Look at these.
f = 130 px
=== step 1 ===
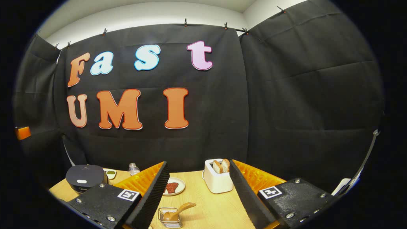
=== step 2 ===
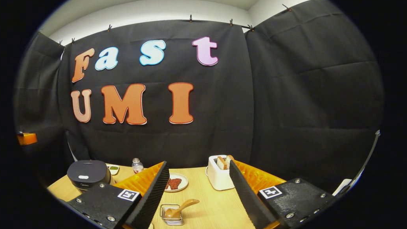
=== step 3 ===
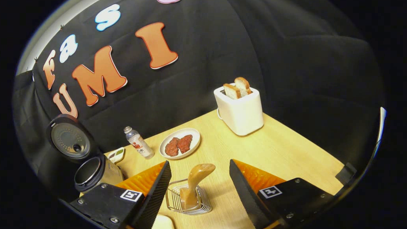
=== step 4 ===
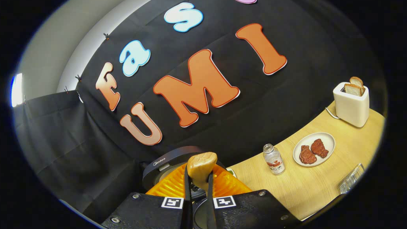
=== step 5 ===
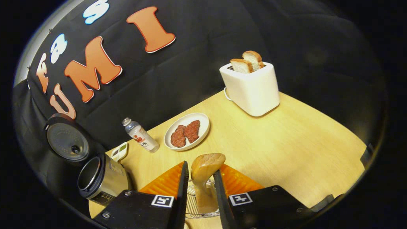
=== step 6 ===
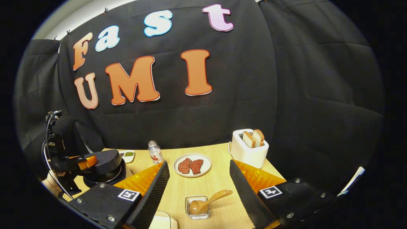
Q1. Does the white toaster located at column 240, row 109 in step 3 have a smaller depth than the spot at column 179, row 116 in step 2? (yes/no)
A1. Yes

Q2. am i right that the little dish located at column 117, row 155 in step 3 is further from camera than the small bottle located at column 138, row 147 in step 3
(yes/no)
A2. Yes

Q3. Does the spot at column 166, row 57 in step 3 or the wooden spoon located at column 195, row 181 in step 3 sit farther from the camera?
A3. The spot at column 166, row 57 in step 3

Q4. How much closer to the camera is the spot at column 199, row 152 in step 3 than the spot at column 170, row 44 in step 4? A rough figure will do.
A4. 0.08 m

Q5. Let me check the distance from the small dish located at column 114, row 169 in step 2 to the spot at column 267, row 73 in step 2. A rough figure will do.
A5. About 1.37 m

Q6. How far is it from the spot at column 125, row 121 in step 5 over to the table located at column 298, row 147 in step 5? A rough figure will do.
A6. About 0.56 m

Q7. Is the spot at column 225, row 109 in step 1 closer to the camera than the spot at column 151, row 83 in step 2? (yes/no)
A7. No

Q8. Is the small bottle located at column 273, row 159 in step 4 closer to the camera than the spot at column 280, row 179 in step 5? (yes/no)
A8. No

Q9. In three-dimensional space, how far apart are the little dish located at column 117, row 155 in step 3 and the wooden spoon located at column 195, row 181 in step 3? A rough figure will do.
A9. About 0.72 m

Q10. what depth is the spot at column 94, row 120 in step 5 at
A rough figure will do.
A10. About 0.60 m

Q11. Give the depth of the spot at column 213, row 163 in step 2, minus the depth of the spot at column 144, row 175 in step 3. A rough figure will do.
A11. 0.51 m

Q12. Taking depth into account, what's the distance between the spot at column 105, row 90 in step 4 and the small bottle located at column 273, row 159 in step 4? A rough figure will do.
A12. About 1.10 m

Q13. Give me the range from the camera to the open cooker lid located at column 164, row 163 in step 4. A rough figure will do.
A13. About 0.24 m

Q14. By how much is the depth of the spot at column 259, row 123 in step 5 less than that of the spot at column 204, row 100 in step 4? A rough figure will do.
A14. 0.25 m

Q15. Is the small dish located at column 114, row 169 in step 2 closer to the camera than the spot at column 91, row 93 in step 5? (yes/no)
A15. No

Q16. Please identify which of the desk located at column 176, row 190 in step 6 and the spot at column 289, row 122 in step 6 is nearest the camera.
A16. The desk located at column 176, row 190 in step 6

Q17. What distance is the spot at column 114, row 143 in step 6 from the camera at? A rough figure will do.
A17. About 0.82 m

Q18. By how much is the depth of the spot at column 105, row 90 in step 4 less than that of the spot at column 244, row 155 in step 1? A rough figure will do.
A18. 0.26 m

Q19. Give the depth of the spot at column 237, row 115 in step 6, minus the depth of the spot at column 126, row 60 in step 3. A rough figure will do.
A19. 0.29 m

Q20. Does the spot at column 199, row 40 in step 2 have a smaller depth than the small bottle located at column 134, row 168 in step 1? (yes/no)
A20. No

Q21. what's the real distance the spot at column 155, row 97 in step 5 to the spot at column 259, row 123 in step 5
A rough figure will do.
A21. About 0.53 m

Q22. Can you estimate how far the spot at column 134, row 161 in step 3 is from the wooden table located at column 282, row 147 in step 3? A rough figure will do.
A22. About 0.65 m

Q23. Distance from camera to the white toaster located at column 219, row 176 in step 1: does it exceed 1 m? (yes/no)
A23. No

